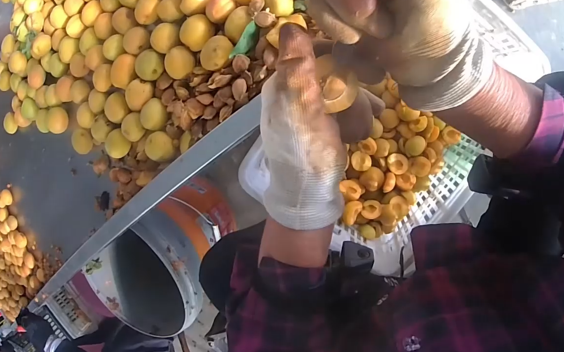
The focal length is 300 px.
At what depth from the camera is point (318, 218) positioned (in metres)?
0.209

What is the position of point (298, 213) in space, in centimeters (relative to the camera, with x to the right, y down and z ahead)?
(1.1, 2.5, 20.4)

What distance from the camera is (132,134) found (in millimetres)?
369

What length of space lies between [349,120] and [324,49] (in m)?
0.055

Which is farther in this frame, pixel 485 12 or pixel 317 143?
pixel 485 12

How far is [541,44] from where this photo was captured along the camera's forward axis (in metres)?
0.541

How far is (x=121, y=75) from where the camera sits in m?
0.357

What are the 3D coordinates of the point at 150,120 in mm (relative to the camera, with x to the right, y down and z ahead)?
(-172, -65, 357)

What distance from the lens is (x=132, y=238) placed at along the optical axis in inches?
25.01

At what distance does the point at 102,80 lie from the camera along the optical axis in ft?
1.193

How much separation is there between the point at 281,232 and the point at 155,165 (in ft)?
0.814

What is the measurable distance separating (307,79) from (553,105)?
170 millimetres

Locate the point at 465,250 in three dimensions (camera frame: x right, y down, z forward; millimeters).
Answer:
(234, 107, 333)

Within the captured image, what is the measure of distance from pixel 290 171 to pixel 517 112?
153 mm

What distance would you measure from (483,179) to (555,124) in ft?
0.304

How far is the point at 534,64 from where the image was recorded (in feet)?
1.224

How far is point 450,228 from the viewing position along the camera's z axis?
38.8 cm

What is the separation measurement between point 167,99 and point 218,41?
0.104 meters

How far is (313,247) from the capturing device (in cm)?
22.9
